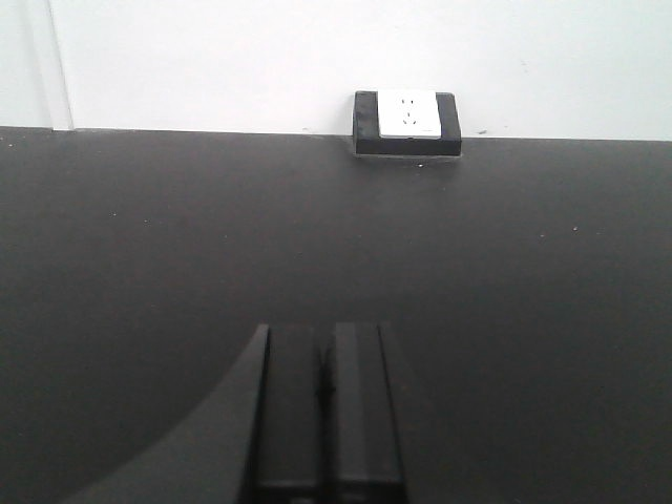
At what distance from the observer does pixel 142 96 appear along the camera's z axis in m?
0.760

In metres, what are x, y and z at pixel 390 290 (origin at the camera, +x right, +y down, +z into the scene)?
(0.056, 0.049, 0.432)

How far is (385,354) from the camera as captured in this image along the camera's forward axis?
0.341 ft

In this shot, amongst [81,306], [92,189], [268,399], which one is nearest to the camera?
[268,399]

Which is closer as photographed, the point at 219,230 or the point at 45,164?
the point at 219,230

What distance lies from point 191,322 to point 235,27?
1.583ft

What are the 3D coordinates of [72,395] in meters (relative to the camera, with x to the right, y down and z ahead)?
(-0.153, 0.101, 0.321)

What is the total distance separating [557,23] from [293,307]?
58.8 centimetres

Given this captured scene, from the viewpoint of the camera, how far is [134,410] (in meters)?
0.312

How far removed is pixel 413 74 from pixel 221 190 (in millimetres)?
346

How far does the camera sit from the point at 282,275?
0.446 m

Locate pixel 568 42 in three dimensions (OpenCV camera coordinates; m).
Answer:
(0.347, -0.268, 0.741)

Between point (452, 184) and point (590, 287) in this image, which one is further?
point (452, 184)

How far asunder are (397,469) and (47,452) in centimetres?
27.8

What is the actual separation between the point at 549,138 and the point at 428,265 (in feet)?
1.514

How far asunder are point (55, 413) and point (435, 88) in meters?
0.645

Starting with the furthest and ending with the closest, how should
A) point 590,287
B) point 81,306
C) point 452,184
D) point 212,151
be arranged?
point 212,151 > point 452,184 > point 590,287 > point 81,306

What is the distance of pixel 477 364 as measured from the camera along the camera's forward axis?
1.167ft

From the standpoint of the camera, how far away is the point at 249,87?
760mm

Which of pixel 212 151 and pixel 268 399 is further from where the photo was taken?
pixel 212 151

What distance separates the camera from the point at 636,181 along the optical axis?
0.665 m

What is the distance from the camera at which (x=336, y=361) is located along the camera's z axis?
0.101m

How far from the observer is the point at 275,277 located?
0.444m
